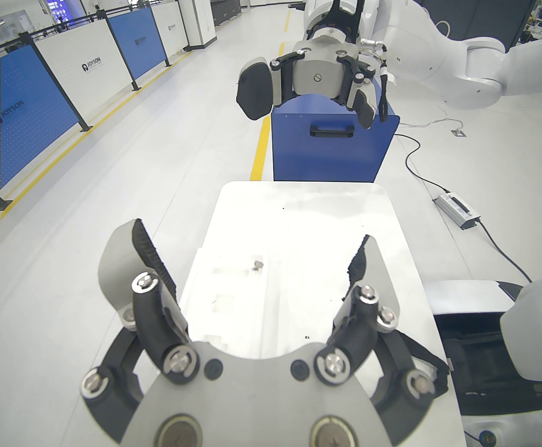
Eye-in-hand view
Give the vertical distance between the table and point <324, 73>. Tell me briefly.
Point <324, 73> is 43.6 cm above the table.
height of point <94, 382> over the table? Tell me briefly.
Point <94, 382> is 43.8 cm above the table.
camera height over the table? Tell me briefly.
The camera is 50.3 cm above the table.
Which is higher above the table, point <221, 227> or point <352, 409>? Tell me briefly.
Of point <221, 227> and point <352, 409>, point <352, 409> is higher.
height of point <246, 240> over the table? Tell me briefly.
Relative to the table, the height of point <246, 240> is 0.0 cm.
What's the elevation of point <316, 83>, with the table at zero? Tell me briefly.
Point <316, 83> is 42.4 cm above the table.
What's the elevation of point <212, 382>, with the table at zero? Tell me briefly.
Measured up from the table, point <212, 382> is at 43.7 cm.
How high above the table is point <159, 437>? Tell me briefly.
Point <159, 437> is 44.2 cm above the table.
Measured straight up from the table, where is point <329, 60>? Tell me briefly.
Measured up from the table, point <329, 60> is at 44.8 cm.
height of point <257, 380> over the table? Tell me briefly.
Measured up from the table, point <257, 380> is at 43.6 cm.
